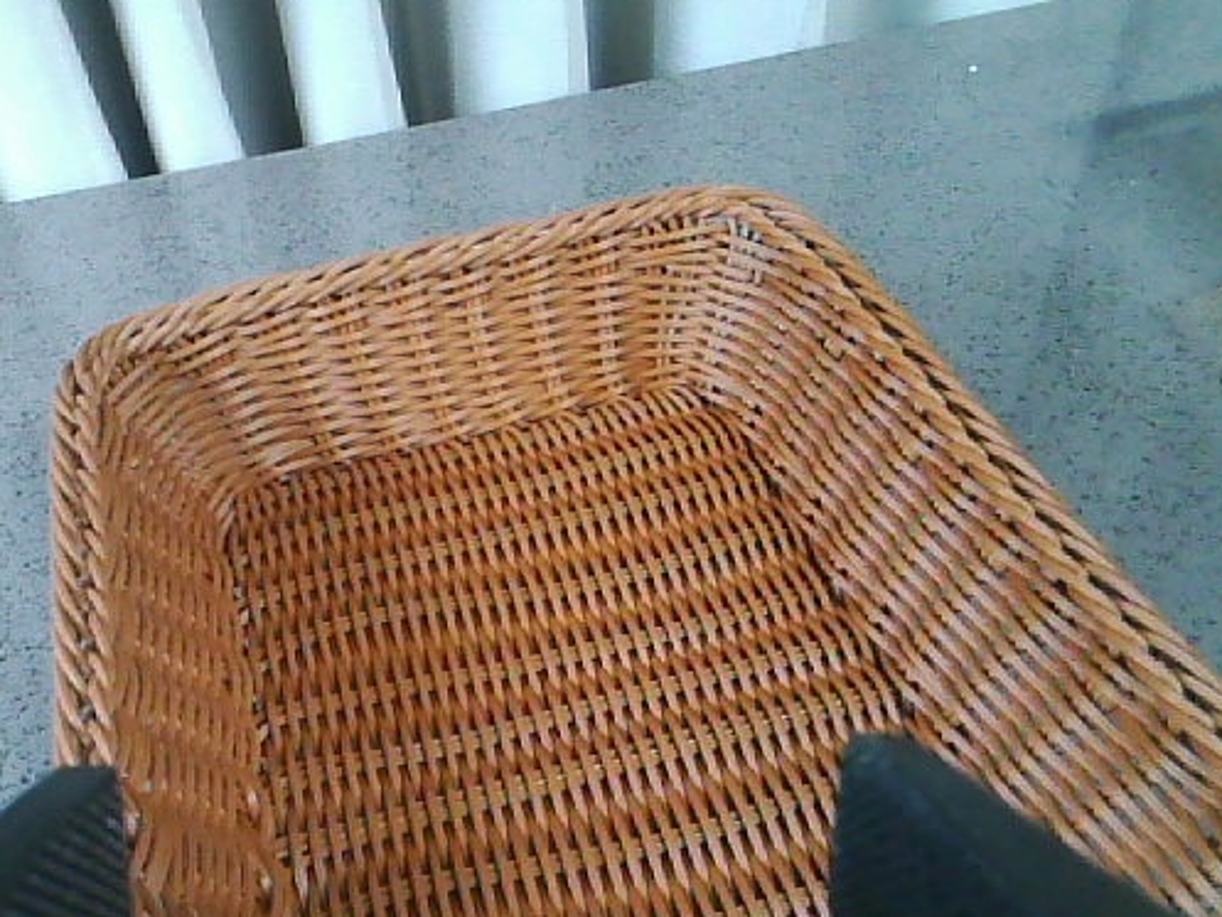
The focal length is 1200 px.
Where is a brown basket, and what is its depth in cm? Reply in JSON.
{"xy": [500, 561], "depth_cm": 37.6}
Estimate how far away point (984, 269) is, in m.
0.477
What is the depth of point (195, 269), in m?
0.518
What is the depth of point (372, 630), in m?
0.358
